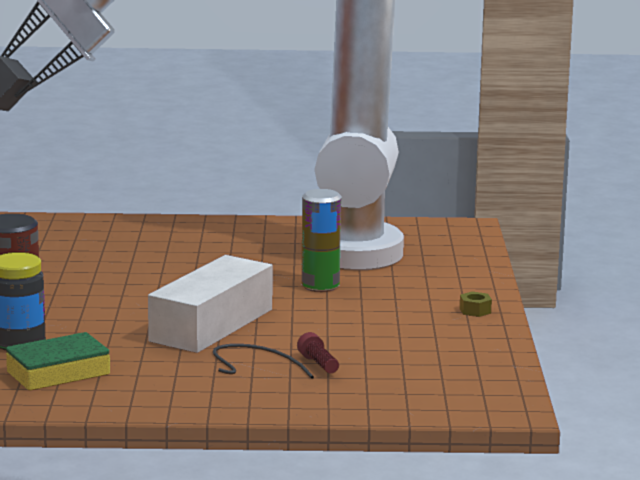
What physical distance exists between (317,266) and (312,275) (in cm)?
1.5

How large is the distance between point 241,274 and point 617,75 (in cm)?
437.6

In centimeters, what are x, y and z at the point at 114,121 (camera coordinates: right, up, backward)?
(-65.0, 37.5, -592.5)

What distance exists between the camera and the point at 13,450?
360.9 cm

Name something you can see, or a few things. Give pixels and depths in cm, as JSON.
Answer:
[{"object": "box", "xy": [209, 303], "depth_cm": 235.0}]

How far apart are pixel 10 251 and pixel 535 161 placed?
2030mm

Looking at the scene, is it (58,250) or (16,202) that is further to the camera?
(16,202)

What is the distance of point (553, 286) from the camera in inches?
171.92

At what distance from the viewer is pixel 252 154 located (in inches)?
220.02

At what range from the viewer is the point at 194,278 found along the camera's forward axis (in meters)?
2.417

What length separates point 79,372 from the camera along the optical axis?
2.251 meters

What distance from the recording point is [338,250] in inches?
100.48

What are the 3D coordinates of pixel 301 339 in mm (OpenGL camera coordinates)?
(-23, -123, -2325)

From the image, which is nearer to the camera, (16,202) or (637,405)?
(637,405)

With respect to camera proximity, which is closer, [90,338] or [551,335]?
[90,338]

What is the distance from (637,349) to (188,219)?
160.1cm

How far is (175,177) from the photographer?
17.559 ft

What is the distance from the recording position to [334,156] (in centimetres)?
260.6
